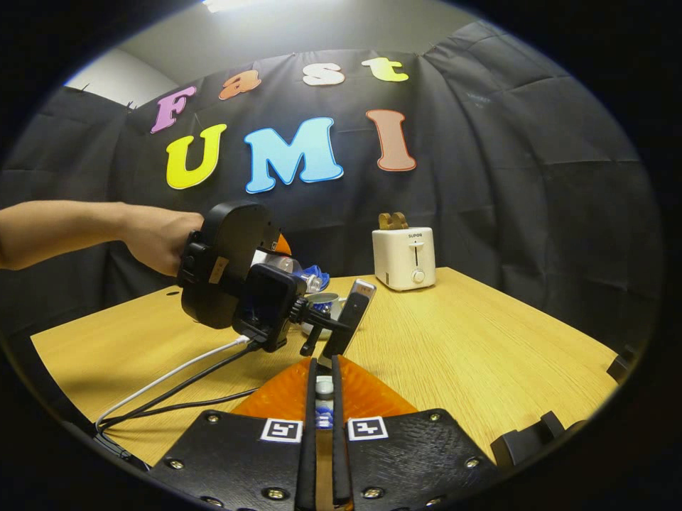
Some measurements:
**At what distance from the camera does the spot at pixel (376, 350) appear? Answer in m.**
0.281 meters

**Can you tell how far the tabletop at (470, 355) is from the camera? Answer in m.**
0.222 meters

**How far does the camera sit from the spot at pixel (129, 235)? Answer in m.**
0.141 meters

